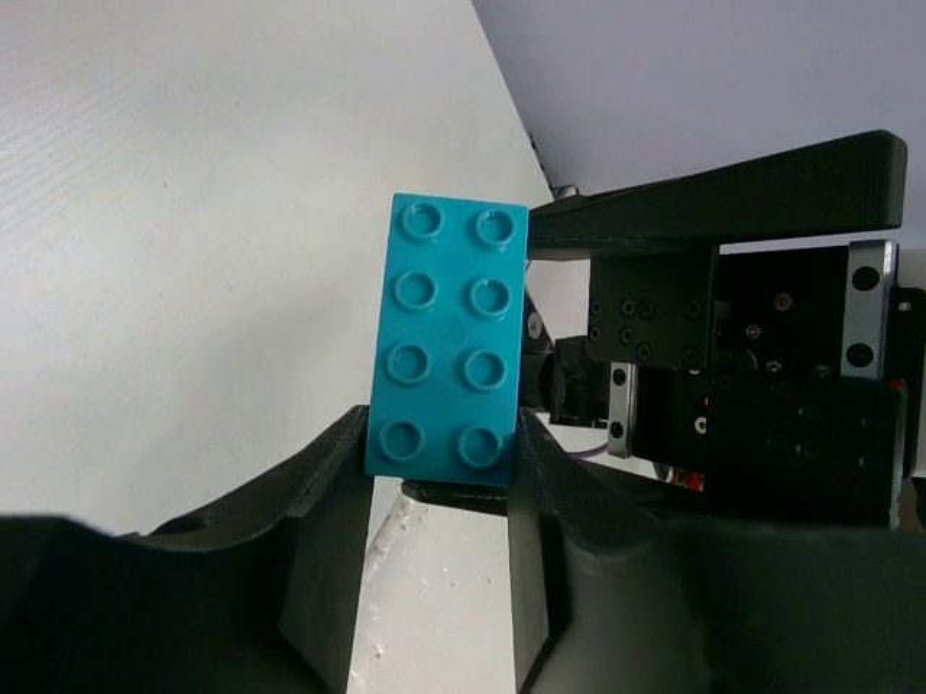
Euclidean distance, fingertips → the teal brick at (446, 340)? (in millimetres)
approx. 29mm
